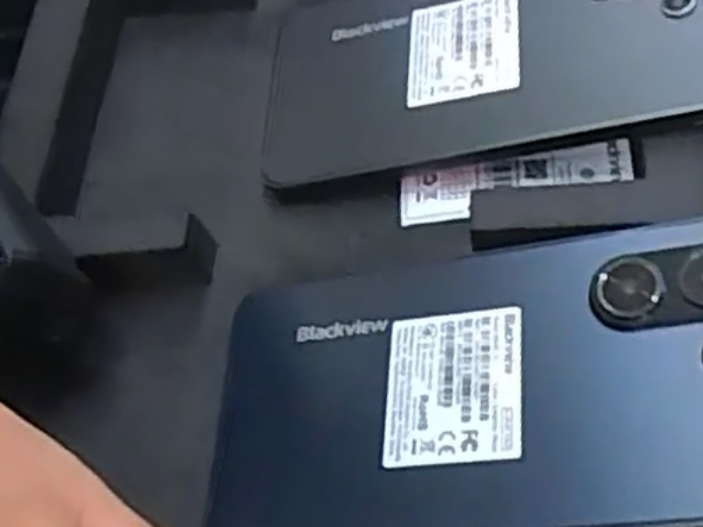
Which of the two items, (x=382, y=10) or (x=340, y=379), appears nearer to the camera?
(x=340, y=379)

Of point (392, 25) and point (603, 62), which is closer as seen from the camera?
point (603, 62)

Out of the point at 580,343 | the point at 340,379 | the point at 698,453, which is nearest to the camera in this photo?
the point at 698,453

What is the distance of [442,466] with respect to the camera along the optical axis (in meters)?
0.231

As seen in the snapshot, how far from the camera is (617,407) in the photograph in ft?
0.727

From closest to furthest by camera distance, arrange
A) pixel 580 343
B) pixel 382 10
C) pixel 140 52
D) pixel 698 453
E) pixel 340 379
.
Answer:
1. pixel 698 453
2. pixel 580 343
3. pixel 340 379
4. pixel 382 10
5. pixel 140 52

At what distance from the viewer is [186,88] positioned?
1.131 feet

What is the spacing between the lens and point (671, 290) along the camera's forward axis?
8.91 inches

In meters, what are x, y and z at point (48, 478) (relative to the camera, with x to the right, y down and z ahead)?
(-0.066, 0.047, 0.220)

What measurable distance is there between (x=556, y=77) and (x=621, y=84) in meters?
0.020

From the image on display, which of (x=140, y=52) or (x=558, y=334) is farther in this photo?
(x=140, y=52)

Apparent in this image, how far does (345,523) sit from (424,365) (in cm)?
4.4

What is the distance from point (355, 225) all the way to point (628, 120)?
0.290ft

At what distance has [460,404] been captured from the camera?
0.777ft

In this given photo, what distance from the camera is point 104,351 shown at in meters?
0.292

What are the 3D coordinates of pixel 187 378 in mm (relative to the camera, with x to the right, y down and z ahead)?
(-47, 33, 285)

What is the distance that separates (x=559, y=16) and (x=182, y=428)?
16.4 centimetres

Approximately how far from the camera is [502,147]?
275 mm

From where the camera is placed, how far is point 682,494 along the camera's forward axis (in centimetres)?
20.6

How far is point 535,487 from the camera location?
0.220 metres

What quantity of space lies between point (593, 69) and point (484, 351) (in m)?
0.093

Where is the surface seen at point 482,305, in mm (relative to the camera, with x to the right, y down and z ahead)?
(34, 11, 248)

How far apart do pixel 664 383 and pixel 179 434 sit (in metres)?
0.133
